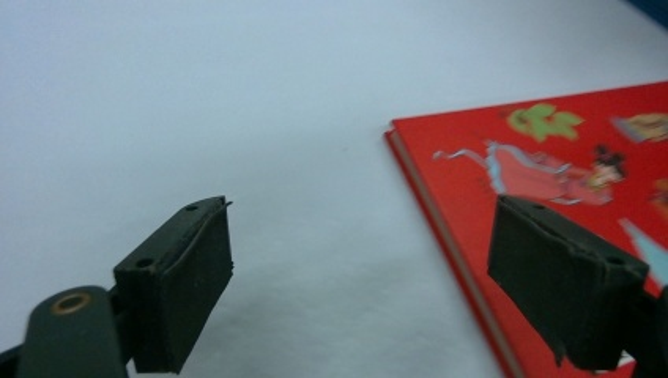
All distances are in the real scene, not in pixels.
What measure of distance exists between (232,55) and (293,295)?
0.436 ft

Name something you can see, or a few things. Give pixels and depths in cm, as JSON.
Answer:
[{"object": "red book", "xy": [567, 174], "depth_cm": 14.7}]

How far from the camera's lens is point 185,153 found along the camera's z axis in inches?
5.68

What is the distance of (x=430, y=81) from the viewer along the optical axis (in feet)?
0.628

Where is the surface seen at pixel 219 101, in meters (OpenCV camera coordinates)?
(-0.055, -0.042, 0.163)

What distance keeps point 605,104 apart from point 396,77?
0.111 meters

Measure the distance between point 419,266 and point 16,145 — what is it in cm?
16.7

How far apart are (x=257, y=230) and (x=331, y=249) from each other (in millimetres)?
29

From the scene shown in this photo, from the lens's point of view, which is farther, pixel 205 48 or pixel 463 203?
pixel 205 48

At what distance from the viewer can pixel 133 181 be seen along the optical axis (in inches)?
5.29

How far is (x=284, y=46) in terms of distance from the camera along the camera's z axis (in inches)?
7.60

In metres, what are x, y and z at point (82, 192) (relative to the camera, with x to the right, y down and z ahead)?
(-0.096, 0.001, 0.129)

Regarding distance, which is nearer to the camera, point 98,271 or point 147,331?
point 147,331

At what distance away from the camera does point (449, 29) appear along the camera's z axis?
0.225 metres

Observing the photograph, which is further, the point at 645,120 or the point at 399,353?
the point at 645,120

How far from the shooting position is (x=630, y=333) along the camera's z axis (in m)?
0.060

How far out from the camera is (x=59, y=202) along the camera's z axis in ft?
0.413

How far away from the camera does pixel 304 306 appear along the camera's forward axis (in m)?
0.116
